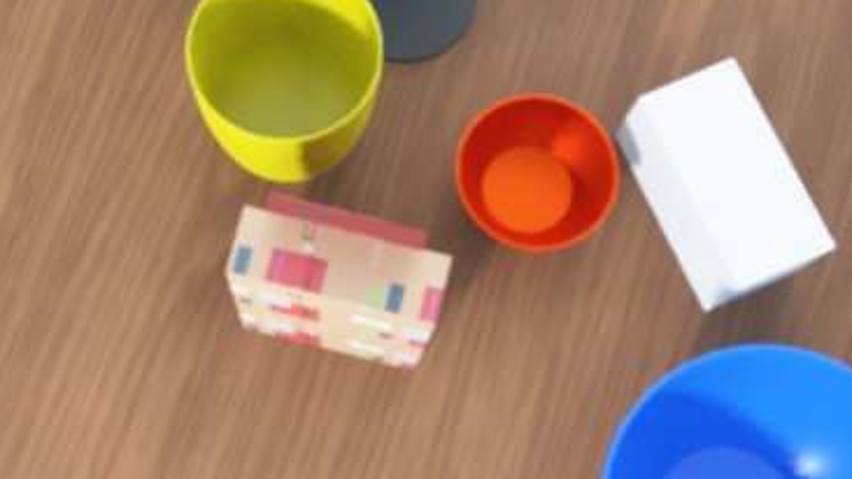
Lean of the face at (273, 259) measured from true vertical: 90 degrees
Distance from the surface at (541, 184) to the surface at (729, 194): 10.6 cm
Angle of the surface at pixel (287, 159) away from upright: 3 degrees
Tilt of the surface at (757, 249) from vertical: 90 degrees
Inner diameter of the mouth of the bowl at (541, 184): 8.4 cm
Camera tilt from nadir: 15 degrees
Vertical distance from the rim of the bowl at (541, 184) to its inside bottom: 3.3 cm
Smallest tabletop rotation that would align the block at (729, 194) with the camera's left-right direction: 65 degrees
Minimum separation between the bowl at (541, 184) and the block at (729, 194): 1.7 cm
